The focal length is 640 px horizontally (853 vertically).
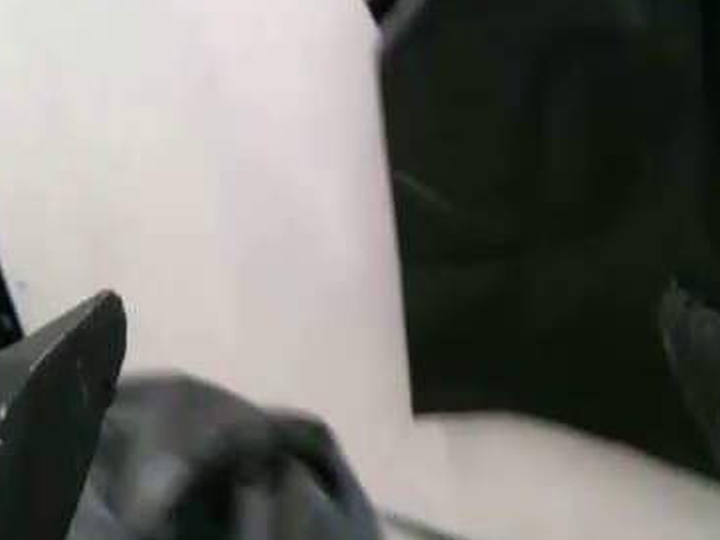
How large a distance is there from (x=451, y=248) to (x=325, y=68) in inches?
5.71

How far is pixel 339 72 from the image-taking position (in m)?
0.502

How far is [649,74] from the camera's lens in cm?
37.5

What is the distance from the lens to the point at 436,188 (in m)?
0.461

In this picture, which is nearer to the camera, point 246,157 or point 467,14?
point 467,14

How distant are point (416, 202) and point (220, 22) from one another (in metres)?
0.204

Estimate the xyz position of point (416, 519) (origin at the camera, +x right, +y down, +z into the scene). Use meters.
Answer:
(0.056, 0.193, 0.657)

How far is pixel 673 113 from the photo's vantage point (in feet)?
1.232

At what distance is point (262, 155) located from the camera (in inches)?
22.29

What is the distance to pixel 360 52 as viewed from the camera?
486mm

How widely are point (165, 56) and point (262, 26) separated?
0.110 meters

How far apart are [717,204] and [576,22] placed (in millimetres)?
113

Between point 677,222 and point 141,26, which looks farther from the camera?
point 141,26

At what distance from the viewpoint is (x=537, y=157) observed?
0.421m

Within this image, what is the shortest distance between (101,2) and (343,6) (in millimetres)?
246

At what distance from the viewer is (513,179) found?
0.433 metres

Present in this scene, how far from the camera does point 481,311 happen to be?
19.08 inches

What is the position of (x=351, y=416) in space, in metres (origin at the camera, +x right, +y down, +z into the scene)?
(-0.011, 0.112, 0.648)

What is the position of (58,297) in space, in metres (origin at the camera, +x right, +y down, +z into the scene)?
(-0.388, 0.027, 0.799)

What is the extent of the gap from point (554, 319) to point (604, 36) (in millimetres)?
150
